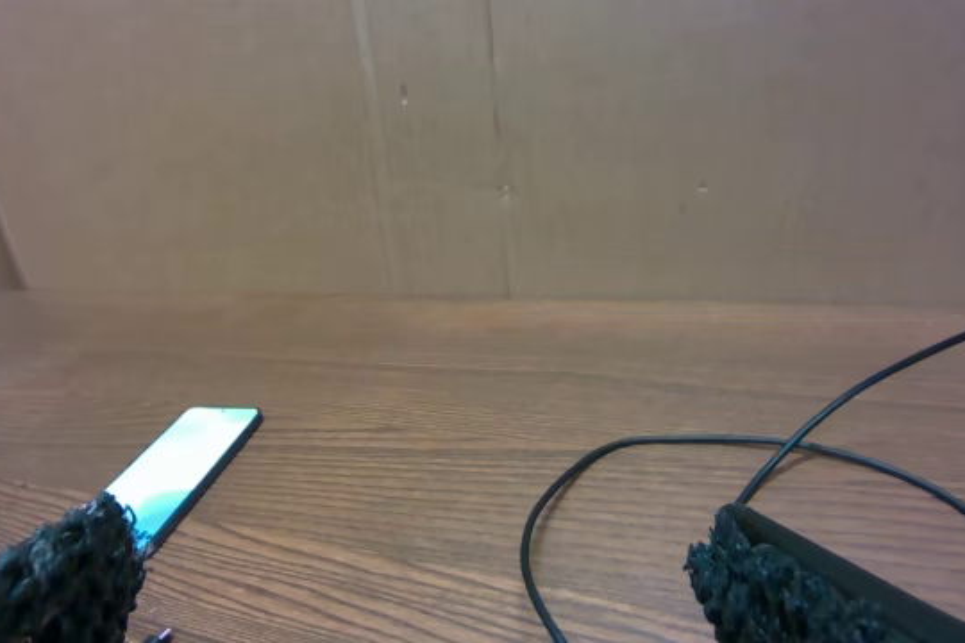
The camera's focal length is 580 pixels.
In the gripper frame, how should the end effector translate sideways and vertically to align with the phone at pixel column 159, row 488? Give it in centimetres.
left by 19.4 and down by 20.9
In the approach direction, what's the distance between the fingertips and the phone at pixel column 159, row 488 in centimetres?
25.0
